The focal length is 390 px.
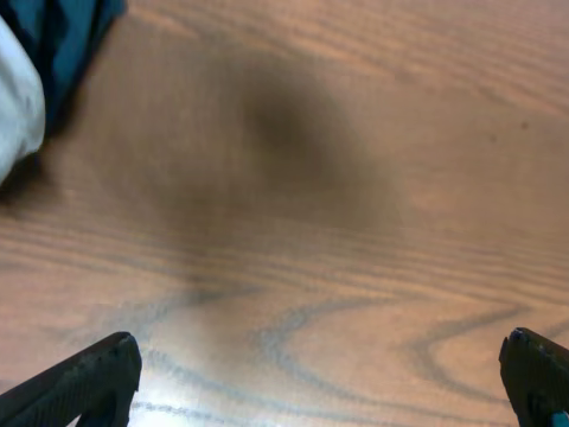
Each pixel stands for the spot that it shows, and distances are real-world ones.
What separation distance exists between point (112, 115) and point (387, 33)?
9.03 inches

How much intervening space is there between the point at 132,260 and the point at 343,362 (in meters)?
0.16

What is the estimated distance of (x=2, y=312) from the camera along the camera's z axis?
0.24 meters

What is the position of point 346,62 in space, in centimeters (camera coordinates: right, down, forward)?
(5.2, -12.4, 31.3)

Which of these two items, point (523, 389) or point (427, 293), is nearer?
point (523, 389)

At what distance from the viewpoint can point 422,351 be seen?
275 mm

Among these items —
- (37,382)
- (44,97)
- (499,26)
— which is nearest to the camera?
(37,382)

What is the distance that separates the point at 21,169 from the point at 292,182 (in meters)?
0.18

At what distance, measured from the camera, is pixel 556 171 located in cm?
32.3

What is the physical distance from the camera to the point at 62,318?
0.813 feet

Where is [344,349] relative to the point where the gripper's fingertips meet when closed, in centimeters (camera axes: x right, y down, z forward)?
(3.4, 6.2, 17.3)

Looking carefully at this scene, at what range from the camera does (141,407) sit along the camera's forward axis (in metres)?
0.24

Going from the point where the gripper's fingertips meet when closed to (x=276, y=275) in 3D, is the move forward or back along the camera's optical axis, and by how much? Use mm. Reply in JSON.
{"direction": "forward", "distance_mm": 176}

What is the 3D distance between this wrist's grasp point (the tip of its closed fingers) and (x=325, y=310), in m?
0.18

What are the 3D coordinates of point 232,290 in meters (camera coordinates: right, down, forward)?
(-0.034, 0.052, 0.265)

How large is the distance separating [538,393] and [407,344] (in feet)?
0.69

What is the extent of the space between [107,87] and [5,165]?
9.5 centimetres

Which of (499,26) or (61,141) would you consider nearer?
(61,141)

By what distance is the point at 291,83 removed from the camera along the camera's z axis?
302 millimetres

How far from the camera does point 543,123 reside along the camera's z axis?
0.33 metres

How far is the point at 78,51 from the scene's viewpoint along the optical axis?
0.26m

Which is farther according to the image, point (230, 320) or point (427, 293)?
point (427, 293)

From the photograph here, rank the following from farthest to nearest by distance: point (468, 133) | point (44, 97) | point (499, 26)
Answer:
point (499, 26)
point (468, 133)
point (44, 97)

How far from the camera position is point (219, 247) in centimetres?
27.0

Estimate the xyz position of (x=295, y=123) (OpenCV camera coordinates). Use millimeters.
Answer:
(9, -69, 296)

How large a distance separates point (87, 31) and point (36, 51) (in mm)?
39

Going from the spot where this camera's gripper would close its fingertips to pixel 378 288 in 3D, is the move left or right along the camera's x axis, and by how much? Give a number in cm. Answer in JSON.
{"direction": "right", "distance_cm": 6.2}
